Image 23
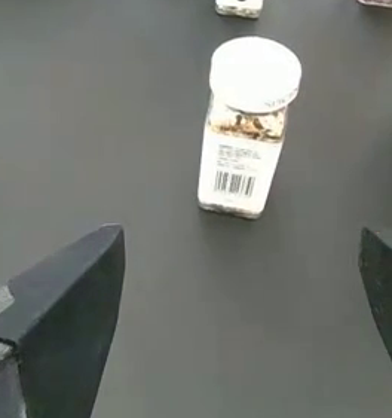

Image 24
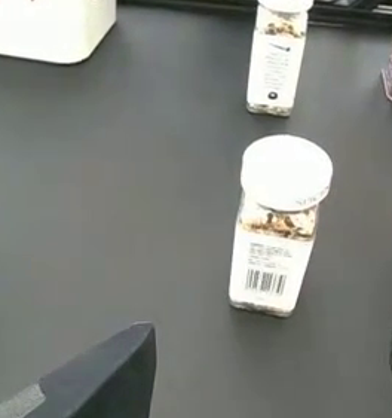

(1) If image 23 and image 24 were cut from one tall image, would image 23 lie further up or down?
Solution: down
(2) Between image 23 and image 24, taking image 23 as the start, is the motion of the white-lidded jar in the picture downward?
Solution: yes
